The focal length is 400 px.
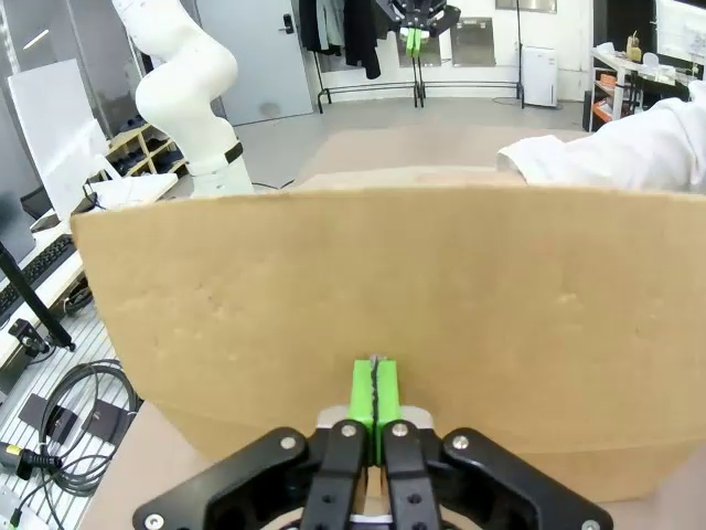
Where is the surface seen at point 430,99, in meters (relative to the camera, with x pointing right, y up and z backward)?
(0.792, 1.604, -3.355)

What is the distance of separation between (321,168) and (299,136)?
2599 mm

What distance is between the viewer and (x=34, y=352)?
0.631 metres

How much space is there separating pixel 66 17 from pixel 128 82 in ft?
2.874

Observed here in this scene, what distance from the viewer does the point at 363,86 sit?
358.0cm

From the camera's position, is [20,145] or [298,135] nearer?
[20,145]

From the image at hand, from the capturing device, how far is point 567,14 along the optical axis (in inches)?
103.42

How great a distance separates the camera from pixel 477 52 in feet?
10.281

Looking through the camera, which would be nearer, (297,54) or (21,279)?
(21,279)

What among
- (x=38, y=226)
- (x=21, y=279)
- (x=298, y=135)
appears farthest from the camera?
(x=298, y=135)

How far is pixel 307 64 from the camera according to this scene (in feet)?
11.234

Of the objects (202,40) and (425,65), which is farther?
(425,65)

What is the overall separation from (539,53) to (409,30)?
3.230 meters

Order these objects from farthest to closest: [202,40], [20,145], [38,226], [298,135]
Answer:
1. [298,135]
2. [20,145]
3. [38,226]
4. [202,40]

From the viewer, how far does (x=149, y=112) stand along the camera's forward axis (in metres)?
0.552

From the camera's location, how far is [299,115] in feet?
11.798

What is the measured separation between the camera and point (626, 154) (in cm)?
28.5

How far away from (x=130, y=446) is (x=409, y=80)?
12.509 ft

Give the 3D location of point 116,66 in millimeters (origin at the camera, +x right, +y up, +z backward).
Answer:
(-1866, 1722, -2607)

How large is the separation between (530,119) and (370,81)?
63.51 inches

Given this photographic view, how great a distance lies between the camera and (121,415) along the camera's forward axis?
483mm

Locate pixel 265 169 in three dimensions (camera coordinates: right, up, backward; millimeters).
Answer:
(-539, 737, -2665)

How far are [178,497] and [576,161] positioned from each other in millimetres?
364
